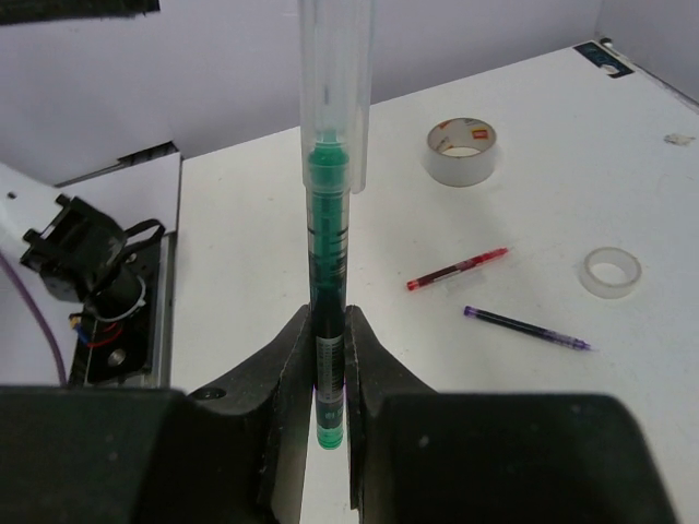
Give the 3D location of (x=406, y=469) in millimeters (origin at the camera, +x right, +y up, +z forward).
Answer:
(4, -15, 32)

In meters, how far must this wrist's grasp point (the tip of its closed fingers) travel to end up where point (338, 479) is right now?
0.265

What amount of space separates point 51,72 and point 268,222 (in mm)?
380

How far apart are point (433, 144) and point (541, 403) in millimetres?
560

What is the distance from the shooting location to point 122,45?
59.0cm

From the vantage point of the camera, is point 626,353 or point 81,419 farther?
point 626,353

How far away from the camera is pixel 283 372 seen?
0.088m

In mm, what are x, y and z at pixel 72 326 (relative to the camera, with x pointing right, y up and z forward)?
(-313, -66, 478)

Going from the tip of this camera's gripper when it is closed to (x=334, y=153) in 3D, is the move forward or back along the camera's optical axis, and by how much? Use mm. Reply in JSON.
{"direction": "back", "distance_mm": 62}

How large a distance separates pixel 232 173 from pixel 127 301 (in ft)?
0.851

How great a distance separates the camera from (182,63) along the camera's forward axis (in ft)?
2.052

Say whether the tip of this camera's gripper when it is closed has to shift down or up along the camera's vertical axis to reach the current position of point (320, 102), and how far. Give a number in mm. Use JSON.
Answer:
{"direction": "up", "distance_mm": 48}

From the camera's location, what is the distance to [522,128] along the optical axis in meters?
0.587

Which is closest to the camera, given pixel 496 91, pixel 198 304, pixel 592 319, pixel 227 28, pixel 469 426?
pixel 469 426

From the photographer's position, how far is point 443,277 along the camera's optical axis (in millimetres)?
460

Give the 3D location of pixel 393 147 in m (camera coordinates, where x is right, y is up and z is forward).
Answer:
(0.063, 0.172, 0.613)

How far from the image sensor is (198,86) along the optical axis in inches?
25.82

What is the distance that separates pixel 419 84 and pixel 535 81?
7.27 inches

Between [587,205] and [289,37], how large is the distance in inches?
18.71

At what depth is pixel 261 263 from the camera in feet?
1.719

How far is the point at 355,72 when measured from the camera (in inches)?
3.18

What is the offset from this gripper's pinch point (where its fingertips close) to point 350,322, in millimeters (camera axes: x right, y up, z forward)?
(6, 1, -24)

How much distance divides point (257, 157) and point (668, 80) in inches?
24.08

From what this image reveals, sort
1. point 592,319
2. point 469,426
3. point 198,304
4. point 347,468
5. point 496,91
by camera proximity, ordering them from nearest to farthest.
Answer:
1. point 469,426
2. point 347,468
3. point 592,319
4. point 198,304
5. point 496,91

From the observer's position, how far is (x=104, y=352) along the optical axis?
47.5cm

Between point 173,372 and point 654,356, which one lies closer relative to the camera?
point 654,356
